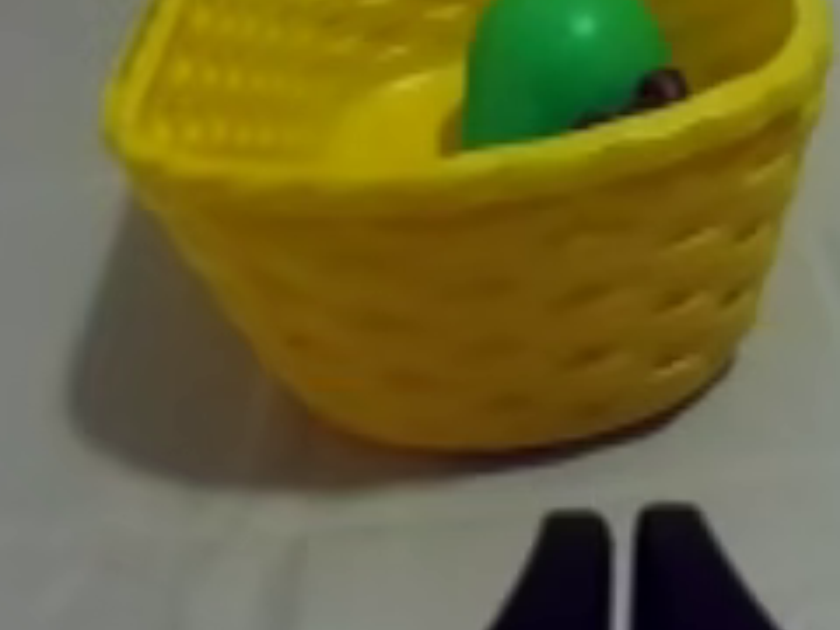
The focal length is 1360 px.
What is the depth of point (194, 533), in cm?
36.7
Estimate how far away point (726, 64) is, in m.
0.438
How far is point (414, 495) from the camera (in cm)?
37.2
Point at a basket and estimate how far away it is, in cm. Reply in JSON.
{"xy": [477, 208], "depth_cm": 30.7}
